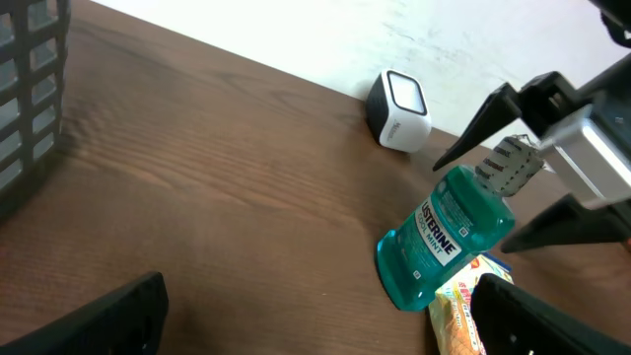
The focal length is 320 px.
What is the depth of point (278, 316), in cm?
24.9
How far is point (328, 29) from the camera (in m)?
0.55
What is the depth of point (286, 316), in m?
0.25
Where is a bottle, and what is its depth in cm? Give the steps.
Position in the image: (460, 221)
Edges: (431, 193), (488, 250)
Apparent size = √((488 - 431)² + (250 - 193)²) = 81 px
Physical size ≈ 6.1 cm
Distance from the camera = focal length · physical size / apparent size = 320 · 6.1 / 81 = 24.1 cm
